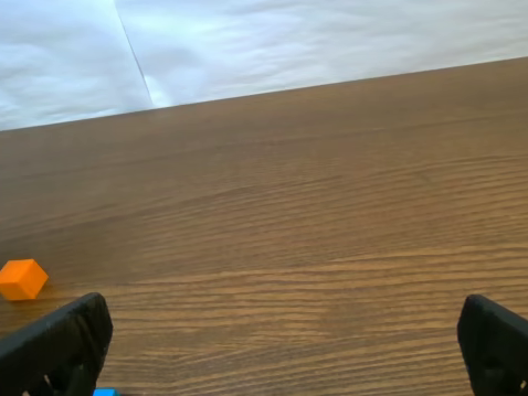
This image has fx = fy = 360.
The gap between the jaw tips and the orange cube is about 32.0 cm.
